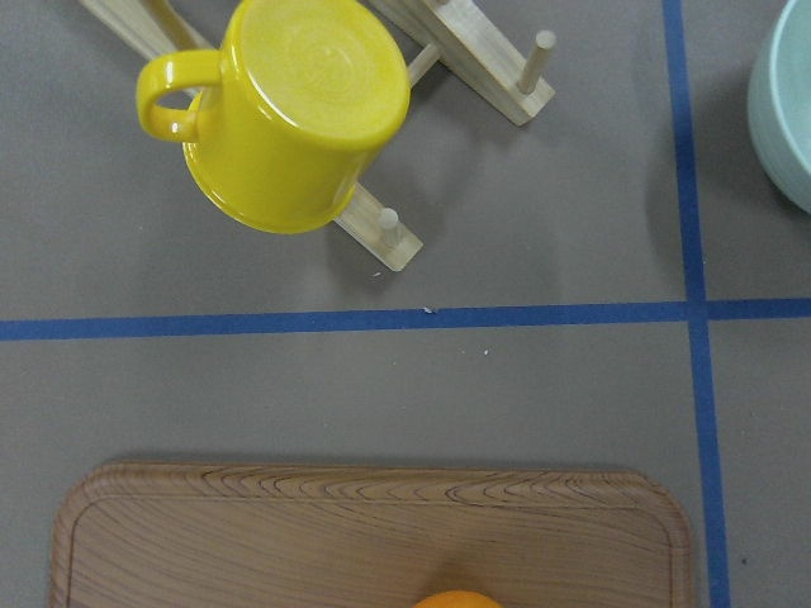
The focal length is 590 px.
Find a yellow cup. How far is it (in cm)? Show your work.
Position in the image: (302, 100)
Edges: (224, 35), (358, 177)
Size in pixels = √((358 - 224)² + (177 - 35)²) = 195 px
Real size ≈ 6.4 cm
Depth = focal length · real size / size in pixels = 590 · 6.4 / 195 = 19.4 cm
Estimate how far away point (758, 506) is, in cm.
28.9
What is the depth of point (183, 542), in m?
0.271
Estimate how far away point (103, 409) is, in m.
0.291
